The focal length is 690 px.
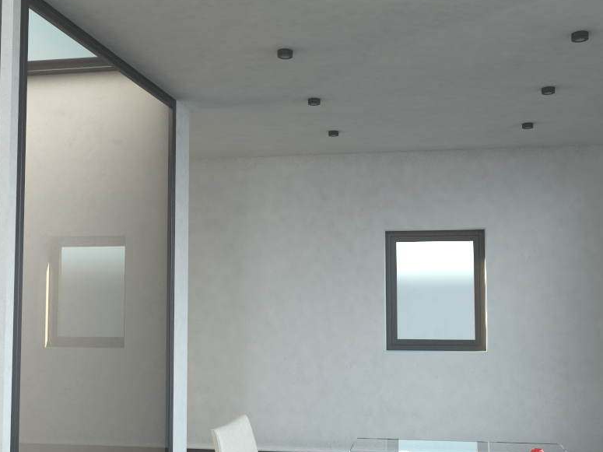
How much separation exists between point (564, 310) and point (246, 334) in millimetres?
2833

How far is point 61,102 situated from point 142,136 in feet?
2.93

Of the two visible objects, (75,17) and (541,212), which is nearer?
(75,17)

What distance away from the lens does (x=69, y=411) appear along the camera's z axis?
10.4ft

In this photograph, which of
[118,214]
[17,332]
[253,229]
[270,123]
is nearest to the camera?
[17,332]

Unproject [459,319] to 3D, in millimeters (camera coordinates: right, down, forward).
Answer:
(1440, 851, 6228)

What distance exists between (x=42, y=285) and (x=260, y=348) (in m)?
3.53

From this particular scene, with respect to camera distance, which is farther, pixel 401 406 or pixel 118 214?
pixel 401 406

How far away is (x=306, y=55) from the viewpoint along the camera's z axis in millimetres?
3732

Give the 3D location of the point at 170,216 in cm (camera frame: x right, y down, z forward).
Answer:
(-84, -6, 445)

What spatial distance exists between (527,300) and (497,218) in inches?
30.0

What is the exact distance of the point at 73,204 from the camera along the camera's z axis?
326cm

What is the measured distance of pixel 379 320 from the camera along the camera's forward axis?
6.15 m

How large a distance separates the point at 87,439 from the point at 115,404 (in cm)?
32

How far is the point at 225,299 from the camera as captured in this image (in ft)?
21.1

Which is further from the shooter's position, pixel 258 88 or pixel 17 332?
pixel 258 88

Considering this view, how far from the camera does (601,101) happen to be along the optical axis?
15.1 feet

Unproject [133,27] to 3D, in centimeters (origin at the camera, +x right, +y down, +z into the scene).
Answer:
(-80, -95, 336)

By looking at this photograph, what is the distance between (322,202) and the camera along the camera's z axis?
6.35 meters

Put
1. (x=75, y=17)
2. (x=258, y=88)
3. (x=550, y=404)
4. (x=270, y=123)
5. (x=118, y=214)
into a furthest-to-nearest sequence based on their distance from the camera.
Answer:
1. (x=550, y=404)
2. (x=270, y=123)
3. (x=258, y=88)
4. (x=118, y=214)
5. (x=75, y=17)

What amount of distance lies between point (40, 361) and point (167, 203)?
1655mm

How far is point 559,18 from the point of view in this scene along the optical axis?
126 inches

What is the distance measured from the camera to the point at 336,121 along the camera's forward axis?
516 centimetres
